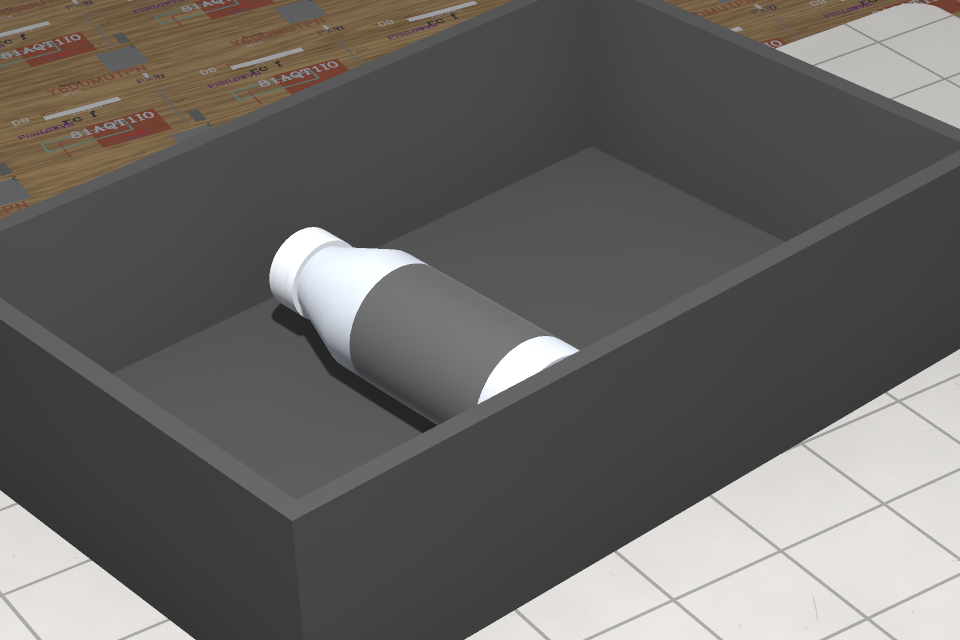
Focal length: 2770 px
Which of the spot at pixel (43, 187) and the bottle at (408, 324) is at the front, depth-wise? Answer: the bottle at (408, 324)
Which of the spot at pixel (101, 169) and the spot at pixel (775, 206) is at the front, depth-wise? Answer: the spot at pixel (775, 206)
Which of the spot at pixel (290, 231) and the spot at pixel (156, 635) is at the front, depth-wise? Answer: the spot at pixel (156, 635)
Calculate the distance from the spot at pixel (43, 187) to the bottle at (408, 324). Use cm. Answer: about 170.1 cm
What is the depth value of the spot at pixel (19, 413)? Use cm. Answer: about 87.7 cm
